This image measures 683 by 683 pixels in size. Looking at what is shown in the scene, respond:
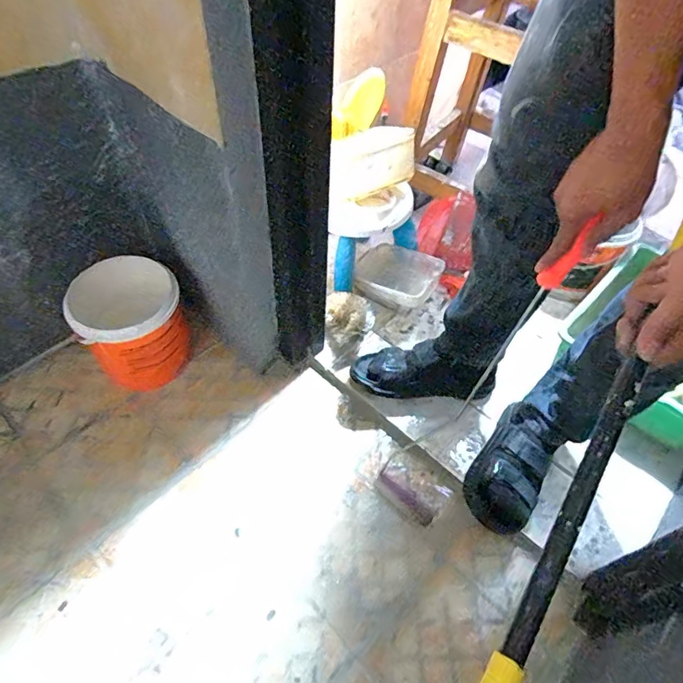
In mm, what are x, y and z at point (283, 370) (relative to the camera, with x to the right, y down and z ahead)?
(-121, 61, 988)

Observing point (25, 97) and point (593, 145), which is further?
point (25, 97)

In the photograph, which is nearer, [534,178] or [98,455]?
[534,178]

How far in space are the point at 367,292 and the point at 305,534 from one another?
1.806 feet

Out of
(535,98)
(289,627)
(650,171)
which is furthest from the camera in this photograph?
(289,627)

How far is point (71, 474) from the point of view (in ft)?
2.794

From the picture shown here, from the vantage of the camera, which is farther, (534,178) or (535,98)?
(534,178)

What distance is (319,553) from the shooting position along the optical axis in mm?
782

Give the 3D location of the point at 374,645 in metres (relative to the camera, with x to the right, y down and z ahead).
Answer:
(0.049, 0.456, 0.706)

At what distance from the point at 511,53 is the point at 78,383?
3.488 ft

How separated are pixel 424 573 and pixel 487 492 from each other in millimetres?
175

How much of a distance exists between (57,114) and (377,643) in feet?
3.224

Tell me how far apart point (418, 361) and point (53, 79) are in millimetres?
763

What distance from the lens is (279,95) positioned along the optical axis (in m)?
0.569

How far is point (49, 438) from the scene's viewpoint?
2.924 ft

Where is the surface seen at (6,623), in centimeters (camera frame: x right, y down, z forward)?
(-49.5, 41.6, 69.5)

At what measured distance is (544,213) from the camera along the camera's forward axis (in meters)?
0.621

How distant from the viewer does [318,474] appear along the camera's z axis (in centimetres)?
87.5

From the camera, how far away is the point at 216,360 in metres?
0.995

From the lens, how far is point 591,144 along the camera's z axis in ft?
1.674

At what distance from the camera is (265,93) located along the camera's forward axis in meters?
0.564

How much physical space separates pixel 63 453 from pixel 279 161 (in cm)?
67.4

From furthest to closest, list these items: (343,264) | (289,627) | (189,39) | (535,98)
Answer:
1. (343,264)
2. (289,627)
3. (189,39)
4. (535,98)
